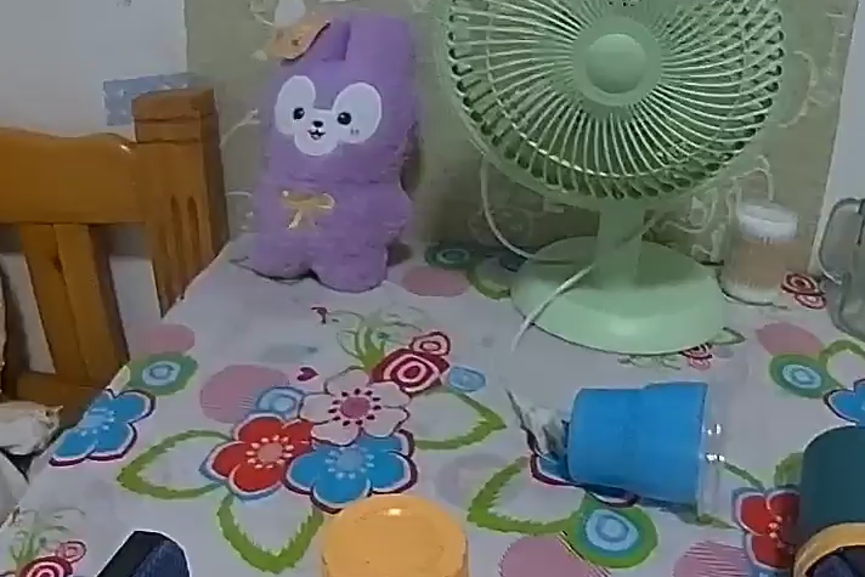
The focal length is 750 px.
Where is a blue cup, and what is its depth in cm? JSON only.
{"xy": [639, 446], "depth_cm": 37.7}
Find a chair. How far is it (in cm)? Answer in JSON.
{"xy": [86, 207], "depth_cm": 64.9}
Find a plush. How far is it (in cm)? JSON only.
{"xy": [335, 158], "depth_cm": 56.7}
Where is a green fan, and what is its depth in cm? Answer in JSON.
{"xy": [615, 97], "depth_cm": 41.9}
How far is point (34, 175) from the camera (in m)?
0.634
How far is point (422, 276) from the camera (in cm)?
63.9
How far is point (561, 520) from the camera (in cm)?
39.0
